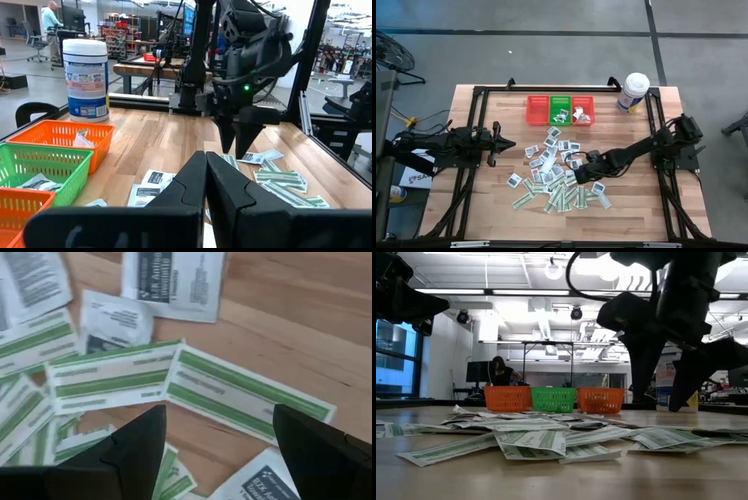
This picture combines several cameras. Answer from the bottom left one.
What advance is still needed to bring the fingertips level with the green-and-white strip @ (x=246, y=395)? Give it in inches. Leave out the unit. 0.9
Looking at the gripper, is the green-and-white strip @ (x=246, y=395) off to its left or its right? right
